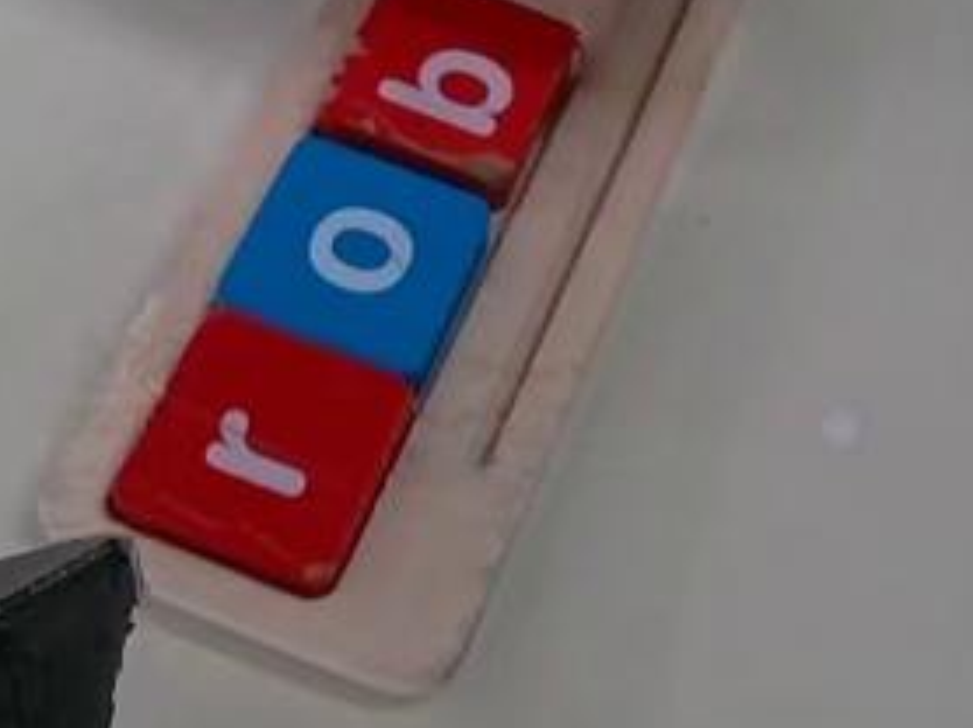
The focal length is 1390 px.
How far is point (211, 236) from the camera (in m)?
0.19
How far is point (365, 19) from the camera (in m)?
0.20
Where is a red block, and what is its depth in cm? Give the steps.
Location: (257, 467)
Opposite edges: (154, 408), (375, 496)
Apparent size = √((375 − 154)² + (496 − 408)²) = 238 px
Physical size ≈ 3.0 cm
Depth = focal length × physical size / apparent size = 1390 × 3.0 / 238 = 17.5 cm
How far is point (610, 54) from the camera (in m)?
0.21
